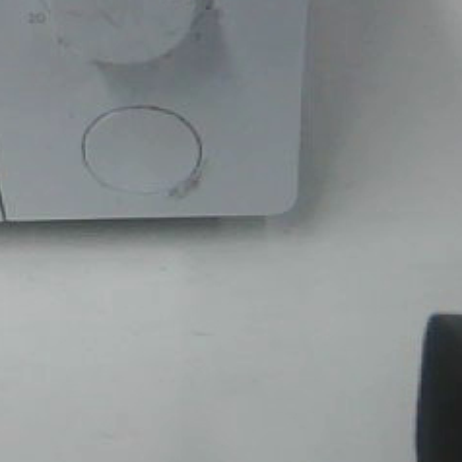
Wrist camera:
Q: Determine whether the round button at (144, 150) is narrower than 0.016 metres.
A: No
Q: Looking at this photo, what's the depth of the round button at (144, 150)? Round it.
A: 0.29 metres
